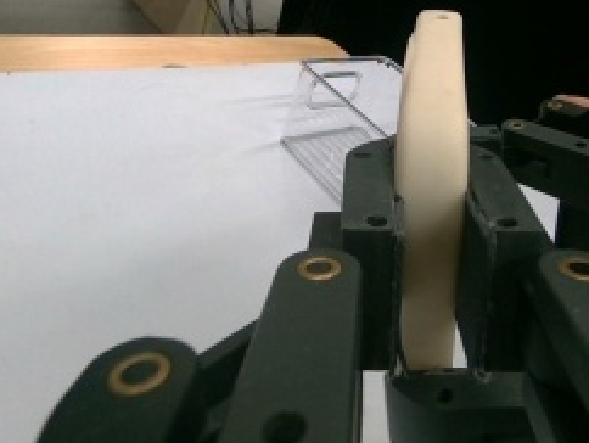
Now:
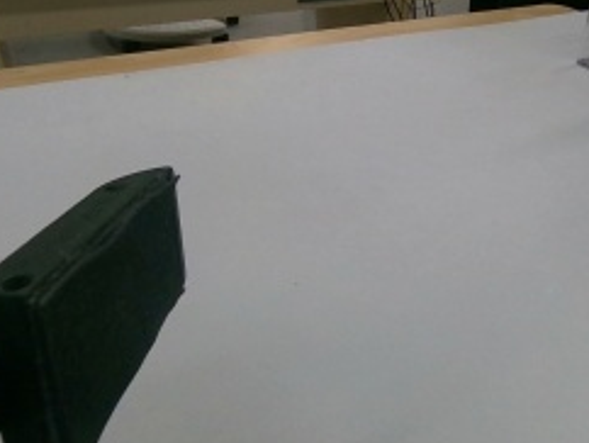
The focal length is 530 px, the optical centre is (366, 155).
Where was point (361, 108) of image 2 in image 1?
out of view
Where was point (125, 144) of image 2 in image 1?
out of view
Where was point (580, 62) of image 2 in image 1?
[283, 140]
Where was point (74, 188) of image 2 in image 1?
out of view
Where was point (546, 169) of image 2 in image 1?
[130, 328]
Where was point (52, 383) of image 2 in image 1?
on the gripper
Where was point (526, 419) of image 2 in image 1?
out of view
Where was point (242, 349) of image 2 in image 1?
out of view
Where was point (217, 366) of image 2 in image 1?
out of view
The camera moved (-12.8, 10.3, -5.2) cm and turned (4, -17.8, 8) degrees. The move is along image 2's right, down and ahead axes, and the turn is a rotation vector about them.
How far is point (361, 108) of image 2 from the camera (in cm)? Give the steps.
In image 1: out of view, so can't triangulate
Depth ≈ 37.7 cm
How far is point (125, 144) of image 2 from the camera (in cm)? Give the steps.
In image 1: out of view, so can't triangulate
Depth ≈ 31.2 cm
